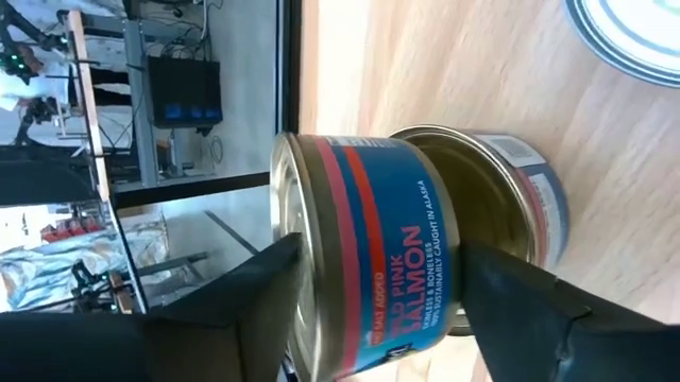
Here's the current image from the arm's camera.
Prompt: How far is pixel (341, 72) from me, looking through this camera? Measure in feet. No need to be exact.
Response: The depth is 1 ft.

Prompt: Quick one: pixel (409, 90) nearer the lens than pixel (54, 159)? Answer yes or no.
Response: Yes.

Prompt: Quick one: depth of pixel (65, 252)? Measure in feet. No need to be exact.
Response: Somewhere near 9 ft.

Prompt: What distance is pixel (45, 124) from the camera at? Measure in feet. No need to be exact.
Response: Somewhere near 8 ft.

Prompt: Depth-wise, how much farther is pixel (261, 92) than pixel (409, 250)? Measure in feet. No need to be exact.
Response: By about 6 ft.

